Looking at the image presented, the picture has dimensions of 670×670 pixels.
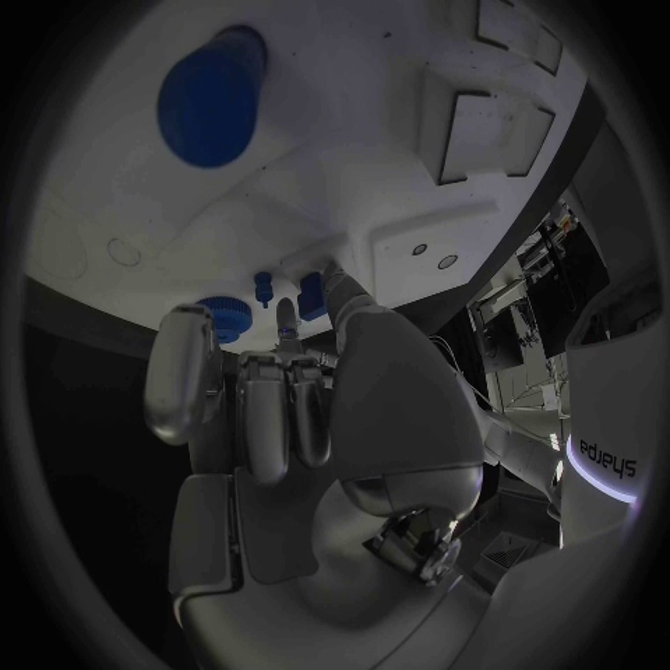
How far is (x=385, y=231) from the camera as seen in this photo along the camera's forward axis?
122 millimetres

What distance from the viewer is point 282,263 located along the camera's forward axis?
0.130 m

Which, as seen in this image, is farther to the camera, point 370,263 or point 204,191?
point 370,263

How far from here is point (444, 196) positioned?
0.101 m

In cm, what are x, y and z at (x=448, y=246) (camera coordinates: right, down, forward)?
(10.6, -6.3, 14.2)

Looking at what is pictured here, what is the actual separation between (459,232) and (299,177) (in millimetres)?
133

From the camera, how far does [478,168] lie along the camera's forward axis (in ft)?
0.205

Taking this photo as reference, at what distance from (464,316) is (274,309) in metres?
1.625

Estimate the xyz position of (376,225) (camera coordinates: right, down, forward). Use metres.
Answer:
(0.031, -0.060, 0.119)

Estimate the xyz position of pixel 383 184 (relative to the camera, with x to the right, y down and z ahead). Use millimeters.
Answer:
(30, -68, 91)

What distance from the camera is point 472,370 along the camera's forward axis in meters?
1.210

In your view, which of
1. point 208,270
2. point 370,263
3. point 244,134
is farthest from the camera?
point 370,263

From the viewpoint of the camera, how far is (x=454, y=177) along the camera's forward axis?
68mm

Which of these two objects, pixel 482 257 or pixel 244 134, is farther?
pixel 482 257

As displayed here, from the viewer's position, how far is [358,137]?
66mm

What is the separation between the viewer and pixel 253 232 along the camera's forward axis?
101 mm

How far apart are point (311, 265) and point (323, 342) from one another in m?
0.237

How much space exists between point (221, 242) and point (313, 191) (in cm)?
6.1

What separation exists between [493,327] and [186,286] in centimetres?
174.6

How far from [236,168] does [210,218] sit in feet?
0.130

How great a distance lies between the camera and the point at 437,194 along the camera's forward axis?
3.94 inches

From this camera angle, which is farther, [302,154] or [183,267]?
[183,267]

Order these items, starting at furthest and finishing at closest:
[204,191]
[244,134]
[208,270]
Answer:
[208,270]
[204,191]
[244,134]
